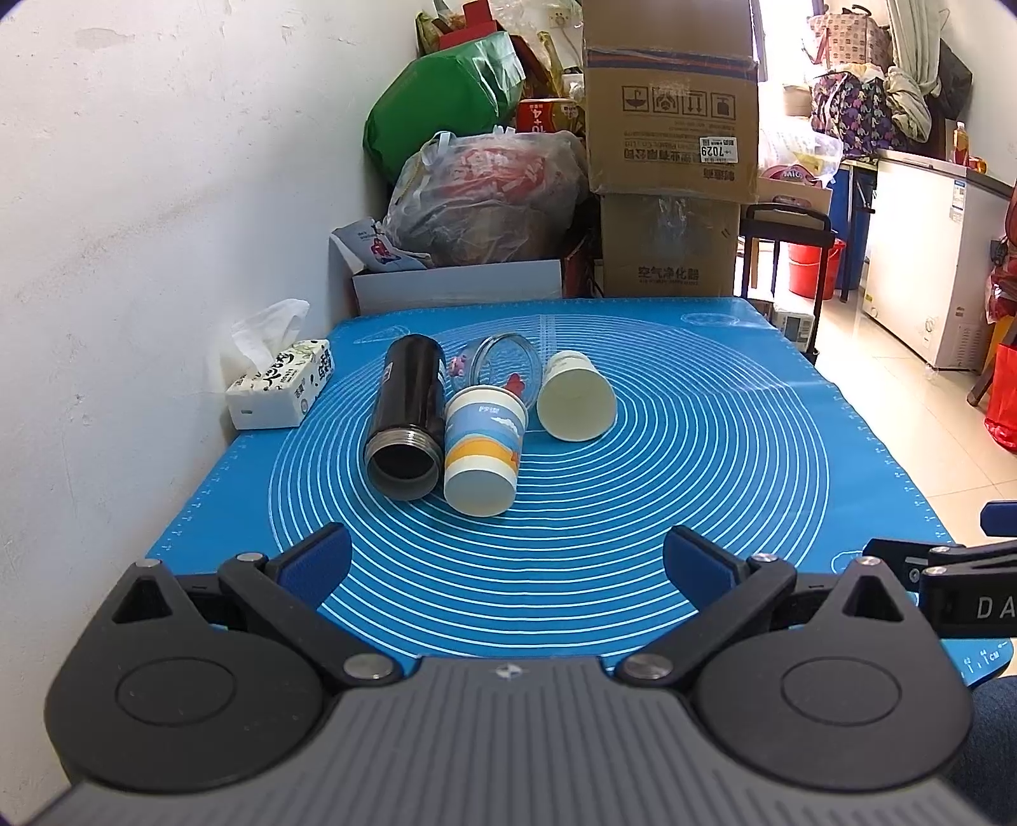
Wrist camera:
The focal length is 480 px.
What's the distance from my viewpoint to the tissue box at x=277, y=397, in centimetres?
45.3 cm.
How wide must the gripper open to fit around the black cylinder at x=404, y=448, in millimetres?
58 mm.
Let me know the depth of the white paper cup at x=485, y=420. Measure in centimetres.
34.8 cm.
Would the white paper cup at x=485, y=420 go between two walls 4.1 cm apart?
No.
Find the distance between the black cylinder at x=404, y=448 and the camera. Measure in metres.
0.353 m.
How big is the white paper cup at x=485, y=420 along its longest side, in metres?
0.101 m.
